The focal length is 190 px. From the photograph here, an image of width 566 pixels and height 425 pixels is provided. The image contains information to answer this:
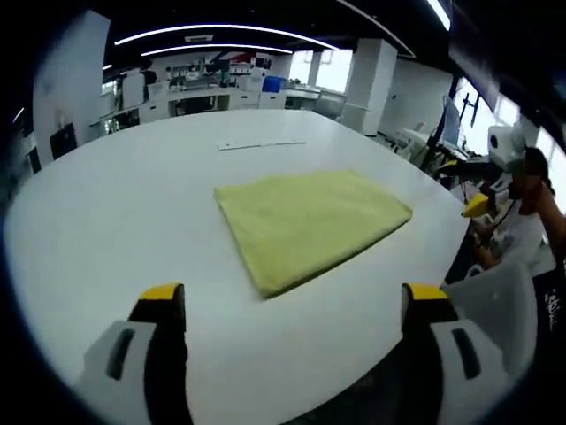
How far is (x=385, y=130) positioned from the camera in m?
4.504

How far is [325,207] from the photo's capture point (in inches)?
13.67

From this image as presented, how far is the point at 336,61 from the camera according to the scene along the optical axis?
4447 millimetres

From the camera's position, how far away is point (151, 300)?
0.221 feet

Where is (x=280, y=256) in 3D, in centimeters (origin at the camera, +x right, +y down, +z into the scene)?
(-1.4, 6.4, 25.0)

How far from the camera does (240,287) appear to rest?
0.207m

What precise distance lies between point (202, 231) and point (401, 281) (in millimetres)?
316

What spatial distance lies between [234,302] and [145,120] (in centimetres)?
238.7

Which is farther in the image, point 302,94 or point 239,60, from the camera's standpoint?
point 239,60

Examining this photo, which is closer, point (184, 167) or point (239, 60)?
point (184, 167)

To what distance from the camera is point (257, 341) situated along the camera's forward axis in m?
0.159

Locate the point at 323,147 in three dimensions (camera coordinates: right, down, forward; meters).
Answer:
(0.112, -0.216, 0.621)

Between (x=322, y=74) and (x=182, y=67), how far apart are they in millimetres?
4546

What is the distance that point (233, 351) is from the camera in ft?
0.474

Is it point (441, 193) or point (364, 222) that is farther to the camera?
point (441, 193)

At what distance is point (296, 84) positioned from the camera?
4.876 m

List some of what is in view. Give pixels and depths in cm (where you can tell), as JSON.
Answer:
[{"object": "thin pale strip", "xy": [261, 145], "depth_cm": 55.3}, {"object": "white table", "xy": [106, 221]}, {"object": "yellow garment", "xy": [310, 225], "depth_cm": 30.6}]

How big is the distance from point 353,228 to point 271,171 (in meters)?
0.231
